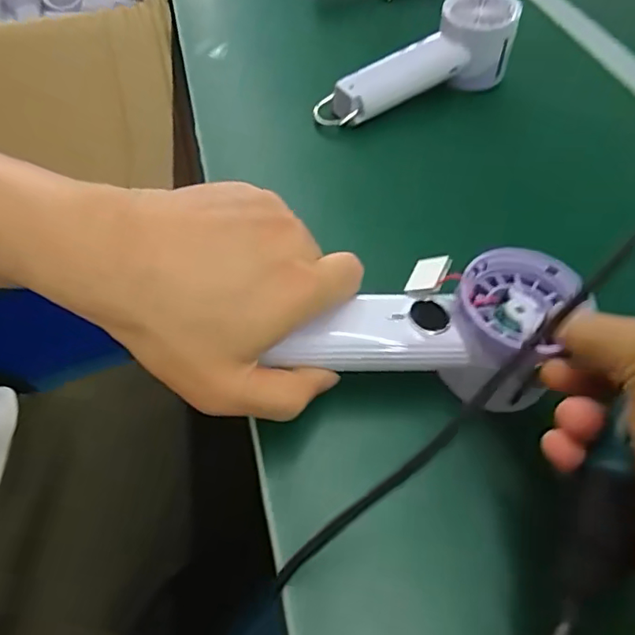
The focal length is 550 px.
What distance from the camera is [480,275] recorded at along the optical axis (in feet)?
0.950

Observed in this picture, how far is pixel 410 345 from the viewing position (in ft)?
0.902

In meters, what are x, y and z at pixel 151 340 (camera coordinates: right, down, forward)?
(-0.072, 0.010, 0.234)

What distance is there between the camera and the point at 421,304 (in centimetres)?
28.8

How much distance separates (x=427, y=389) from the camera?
31.2 centimetres

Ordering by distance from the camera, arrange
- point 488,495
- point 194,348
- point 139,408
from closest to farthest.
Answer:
1. point 194,348
2. point 488,495
3. point 139,408

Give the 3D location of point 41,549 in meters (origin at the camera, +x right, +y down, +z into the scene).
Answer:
(-0.219, 0.182, 0.433)

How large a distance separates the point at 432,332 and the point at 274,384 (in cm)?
8.2

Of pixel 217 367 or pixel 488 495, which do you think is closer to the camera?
pixel 217 367

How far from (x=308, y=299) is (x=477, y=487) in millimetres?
124

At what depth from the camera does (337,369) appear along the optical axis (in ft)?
0.910

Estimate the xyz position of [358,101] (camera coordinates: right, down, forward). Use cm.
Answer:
(3.1, -17.3, 43.3)

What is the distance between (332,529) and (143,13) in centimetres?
58.2

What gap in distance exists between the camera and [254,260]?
9.05 inches

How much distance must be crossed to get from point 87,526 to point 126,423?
8.7cm

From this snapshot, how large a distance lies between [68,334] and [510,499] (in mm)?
602

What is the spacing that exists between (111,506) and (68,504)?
34 mm

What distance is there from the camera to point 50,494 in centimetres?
45.3

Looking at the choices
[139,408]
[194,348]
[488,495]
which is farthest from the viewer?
[139,408]

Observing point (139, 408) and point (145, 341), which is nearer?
point (145, 341)

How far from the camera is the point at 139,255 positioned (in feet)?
0.734

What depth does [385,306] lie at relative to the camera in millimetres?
286
